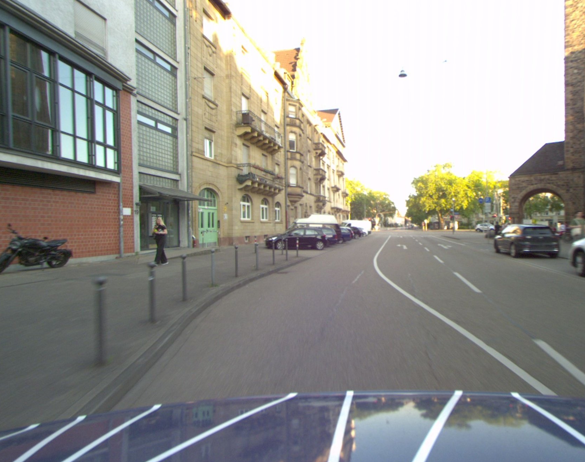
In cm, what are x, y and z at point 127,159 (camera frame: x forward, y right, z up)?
(1510, -673, 303)

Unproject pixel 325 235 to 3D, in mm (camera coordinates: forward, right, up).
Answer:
(21416, 2378, -301)

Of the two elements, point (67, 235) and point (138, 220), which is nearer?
point (67, 235)

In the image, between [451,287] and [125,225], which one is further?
[125,225]

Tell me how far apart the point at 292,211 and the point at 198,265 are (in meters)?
22.8

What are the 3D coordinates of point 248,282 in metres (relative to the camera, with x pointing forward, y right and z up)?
(9.85, -1.17, -1.53)

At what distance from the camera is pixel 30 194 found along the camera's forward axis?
11.7m

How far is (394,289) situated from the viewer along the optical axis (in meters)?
7.85

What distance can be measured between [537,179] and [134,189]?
1442 inches

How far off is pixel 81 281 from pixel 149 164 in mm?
8152

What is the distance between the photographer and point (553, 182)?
29.5 metres

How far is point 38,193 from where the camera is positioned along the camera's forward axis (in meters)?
11.9

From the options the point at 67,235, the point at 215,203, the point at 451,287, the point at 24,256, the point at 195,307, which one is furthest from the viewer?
the point at 215,203

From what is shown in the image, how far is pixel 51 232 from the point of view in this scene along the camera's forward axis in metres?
12.3

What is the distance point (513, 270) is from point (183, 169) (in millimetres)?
16380

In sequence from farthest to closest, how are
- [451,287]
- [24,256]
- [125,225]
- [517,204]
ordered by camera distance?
1. [517,204]
2. [125,225]
3. [24,256]
4. [451,287]

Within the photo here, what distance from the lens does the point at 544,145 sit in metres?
32.3

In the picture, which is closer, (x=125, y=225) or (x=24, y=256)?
(x=24, y=256)

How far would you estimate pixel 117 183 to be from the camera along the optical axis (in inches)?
557

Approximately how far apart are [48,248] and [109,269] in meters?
1.72

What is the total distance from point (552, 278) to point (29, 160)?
1529 centimetres

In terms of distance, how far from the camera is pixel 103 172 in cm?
1337

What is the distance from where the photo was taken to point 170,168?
18.3 meters
